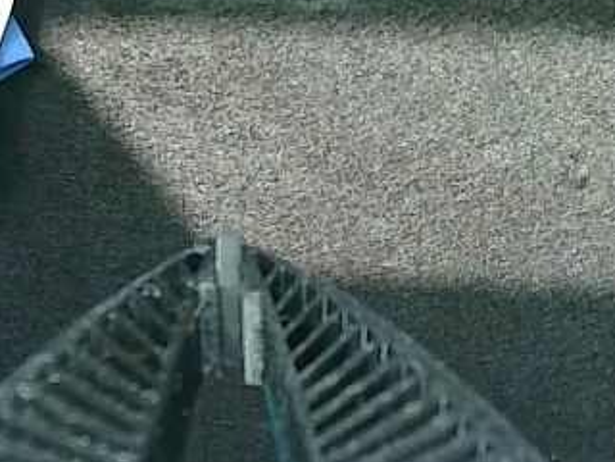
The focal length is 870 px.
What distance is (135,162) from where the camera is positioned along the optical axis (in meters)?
0.236

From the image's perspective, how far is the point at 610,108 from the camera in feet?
0.749

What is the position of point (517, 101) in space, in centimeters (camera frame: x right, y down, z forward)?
(5.6, -3.4, 22.8)

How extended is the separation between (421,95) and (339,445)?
14.6 centimetres

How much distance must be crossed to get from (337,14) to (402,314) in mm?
85

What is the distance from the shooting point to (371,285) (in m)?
0.245

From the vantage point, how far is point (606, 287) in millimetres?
243

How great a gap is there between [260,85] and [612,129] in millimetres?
94

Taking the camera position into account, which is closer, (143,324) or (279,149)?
(143,324)

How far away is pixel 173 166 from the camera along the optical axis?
0.236 meters

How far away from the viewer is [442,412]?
10.0 centimetres

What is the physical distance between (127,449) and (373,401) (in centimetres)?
2.8

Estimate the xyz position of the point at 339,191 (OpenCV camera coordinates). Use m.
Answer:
(0.009, -0.011, 0.237)

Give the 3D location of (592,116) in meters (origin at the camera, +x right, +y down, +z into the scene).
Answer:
(0.076, -0.030, 0.229)

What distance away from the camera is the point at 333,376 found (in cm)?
10.8

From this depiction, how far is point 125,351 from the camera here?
113 mm

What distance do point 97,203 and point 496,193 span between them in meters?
0.109

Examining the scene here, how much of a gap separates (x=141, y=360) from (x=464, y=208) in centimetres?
14.3

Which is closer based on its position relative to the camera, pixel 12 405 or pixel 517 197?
pixel 12 405

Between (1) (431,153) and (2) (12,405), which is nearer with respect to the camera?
(2) (12,405)

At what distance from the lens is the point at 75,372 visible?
10.7 cm
